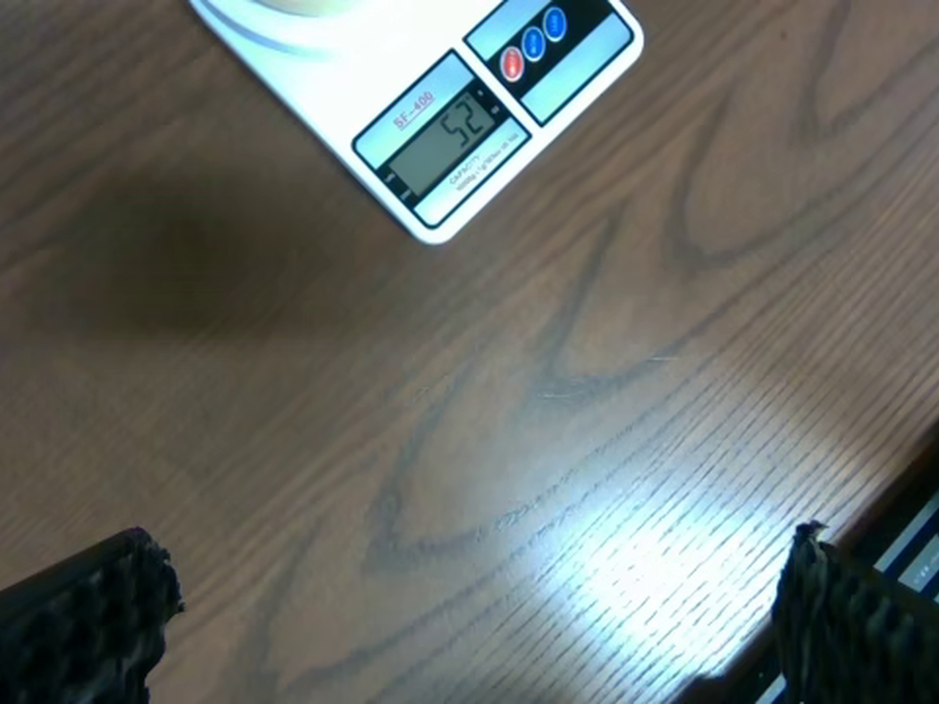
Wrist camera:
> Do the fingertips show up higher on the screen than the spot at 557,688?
yep
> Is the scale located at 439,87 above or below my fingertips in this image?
above
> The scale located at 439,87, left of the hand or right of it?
left
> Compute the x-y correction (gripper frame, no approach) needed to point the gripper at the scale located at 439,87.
1.9 cm left, then 5.4 cm up
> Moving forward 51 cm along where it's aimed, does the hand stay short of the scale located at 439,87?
nope
